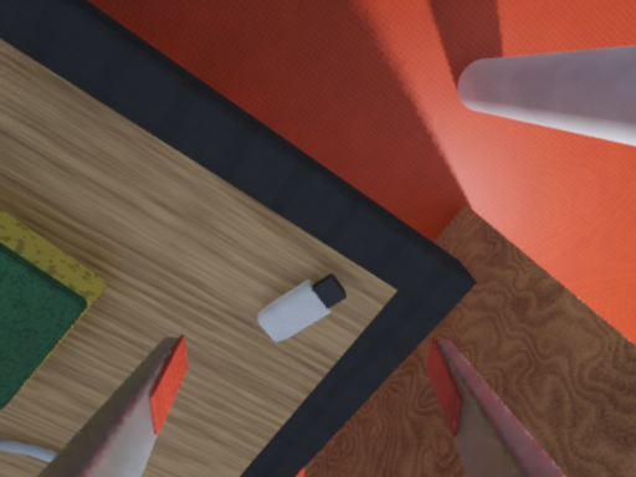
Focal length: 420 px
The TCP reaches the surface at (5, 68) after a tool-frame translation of 11.6 cm to the left, 7.7 cm up and 7.4 cm forward.
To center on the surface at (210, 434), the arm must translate left.
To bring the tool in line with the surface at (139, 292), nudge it left.
